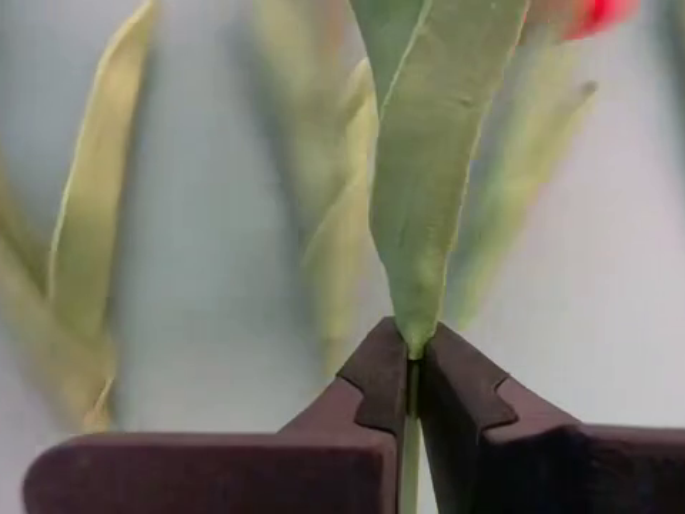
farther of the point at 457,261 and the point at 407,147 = the point at 457,261
